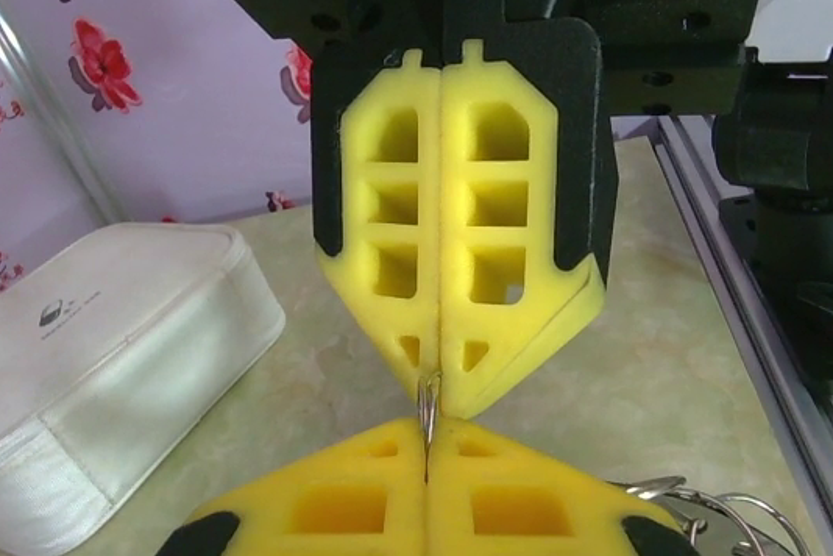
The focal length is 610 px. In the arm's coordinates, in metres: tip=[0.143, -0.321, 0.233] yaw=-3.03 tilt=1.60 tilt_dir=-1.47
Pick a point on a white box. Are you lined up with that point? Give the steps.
White box: pixel (94, 386)
Going straight down, the gripper lands: below the image
Offset right in the image ≈ -0.264 m
Offset up in the image ≈ 0.219 m
Image right, in the arm's axes = (cos(yaw), sin(yaw)) = (cos(-3.03), sin(-3.03)) = (-0.994, -0.111)
Image up, in the arm's axes = (-sin(yaw), cos(yaw)) = (0.111, -0.994)
Move = offset right × image right + offset up × image up = -0.264 × (-0.994, -0.111) + 0.219 × (0.111, -0.994) = (0.287, -0.188) m
Goal = tip + move = (0.143, -0.321) + (0.287, -0.188) = (0.430, -0.509) m
Length of the move = √(0.287² + (-0.188)²) = 0.343 m
Lined up (within 0.02 m)? 0.343 ≥ 0.02, so no
